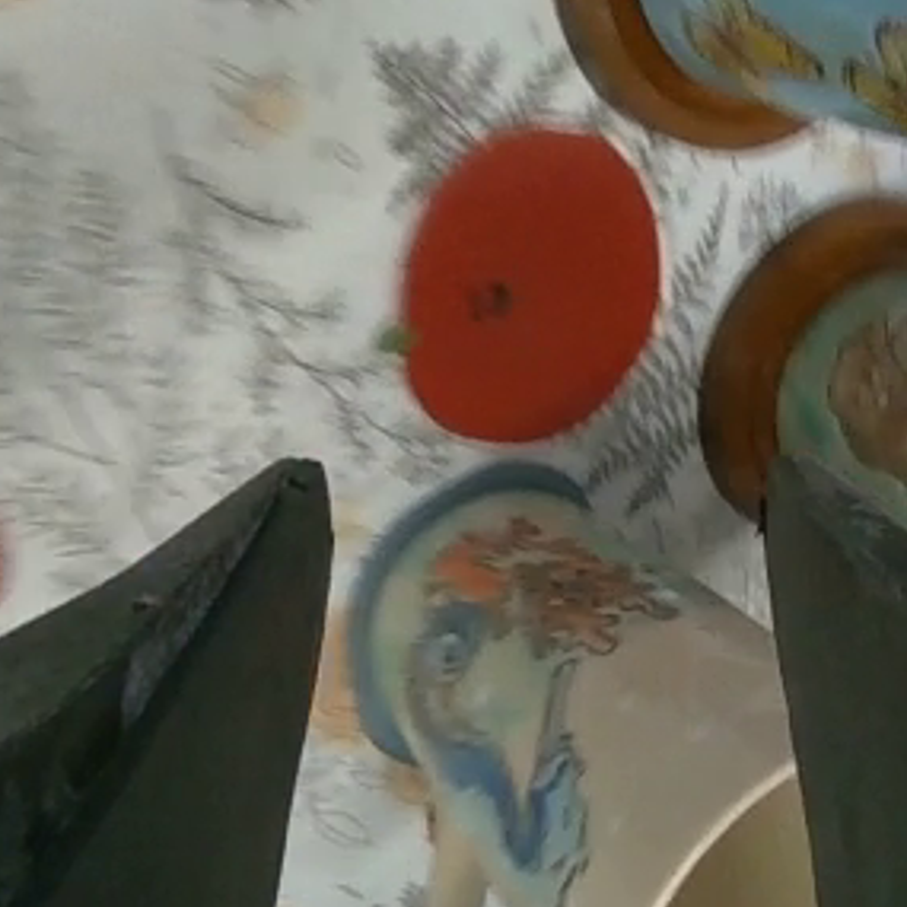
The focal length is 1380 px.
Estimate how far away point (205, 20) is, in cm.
29.8
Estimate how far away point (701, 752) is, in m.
0.255
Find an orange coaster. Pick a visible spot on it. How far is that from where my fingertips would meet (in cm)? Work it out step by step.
Where the fingertips would meet: pixel (543, 481), depth ~ 14.9 cm
Orange coaster: pixel (533, 256), depth ~ 35.6 cm
Forward = object depth - fingertip depth = 35.6 - 14.9 = 20.7 cm
Right of the fingertips ~ -0.4 cm
Down from the fingertips ~ -3.3 cm
Total distance = sqrt(forward**2 + right**2 + down**2) = sqrt(20.7**2 + (-0.4)**2 + (-3.3)**2) = 21.0 cm
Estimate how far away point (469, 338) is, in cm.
35.4
